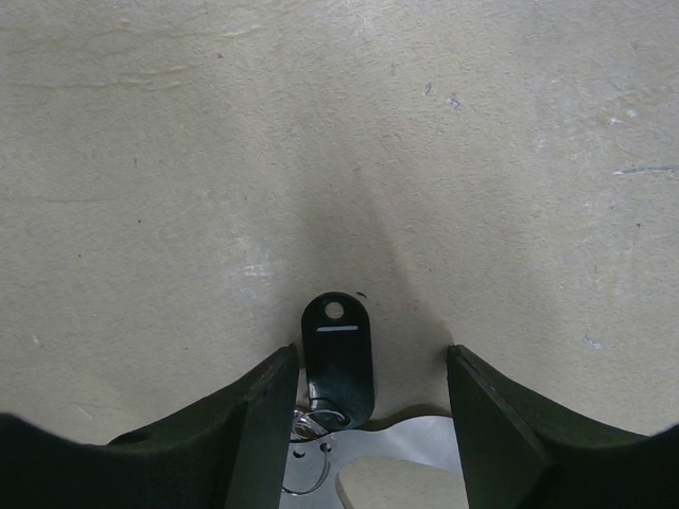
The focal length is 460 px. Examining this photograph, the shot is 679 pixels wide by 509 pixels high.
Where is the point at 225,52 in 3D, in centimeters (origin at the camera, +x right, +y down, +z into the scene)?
(-3.1, -5.6, 13.0)

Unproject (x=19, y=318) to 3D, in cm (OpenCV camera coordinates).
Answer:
(-10.4, 2.1, 15.9)

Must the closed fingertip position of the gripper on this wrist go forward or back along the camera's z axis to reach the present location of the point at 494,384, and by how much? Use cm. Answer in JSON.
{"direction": "back", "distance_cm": 4.8}

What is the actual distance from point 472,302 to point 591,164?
2.16 inches

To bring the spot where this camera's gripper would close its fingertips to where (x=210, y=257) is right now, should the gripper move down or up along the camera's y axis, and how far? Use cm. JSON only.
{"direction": "up", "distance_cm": 2.7}

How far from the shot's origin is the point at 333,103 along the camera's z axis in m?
0.13

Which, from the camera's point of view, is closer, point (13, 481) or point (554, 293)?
point (13, 481)

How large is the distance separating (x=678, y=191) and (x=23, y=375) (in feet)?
0.73

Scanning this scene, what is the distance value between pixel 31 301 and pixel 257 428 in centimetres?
10.6

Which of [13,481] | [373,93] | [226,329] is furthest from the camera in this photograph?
[226,329]

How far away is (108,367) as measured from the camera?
0.16 metres

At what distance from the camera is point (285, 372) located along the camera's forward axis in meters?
0.12

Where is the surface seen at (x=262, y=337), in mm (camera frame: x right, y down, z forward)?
(-25, 27, 154)

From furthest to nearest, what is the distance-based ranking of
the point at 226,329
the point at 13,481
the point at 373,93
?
1. the point at 226,329
2. the point at 373,93
3. the point at 13,481

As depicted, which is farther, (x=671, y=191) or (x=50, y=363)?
(x=50, y=363)

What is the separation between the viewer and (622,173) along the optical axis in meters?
0.13

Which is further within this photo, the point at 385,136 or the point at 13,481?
the point at 385,136

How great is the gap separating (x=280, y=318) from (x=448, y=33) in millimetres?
99

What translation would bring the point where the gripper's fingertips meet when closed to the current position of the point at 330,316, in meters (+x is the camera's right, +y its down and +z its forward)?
(-0.014, -0.008, 0.000)

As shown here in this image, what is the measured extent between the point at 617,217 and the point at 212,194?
0.405 feet

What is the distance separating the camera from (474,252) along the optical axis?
14.1 centimetres

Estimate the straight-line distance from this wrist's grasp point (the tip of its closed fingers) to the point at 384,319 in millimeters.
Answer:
8

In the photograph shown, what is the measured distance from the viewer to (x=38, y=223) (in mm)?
149

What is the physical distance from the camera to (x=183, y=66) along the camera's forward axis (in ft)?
0.43

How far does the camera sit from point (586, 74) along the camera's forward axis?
0.12 metres

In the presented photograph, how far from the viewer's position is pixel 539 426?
0.240ft

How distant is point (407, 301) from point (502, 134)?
5.8cm
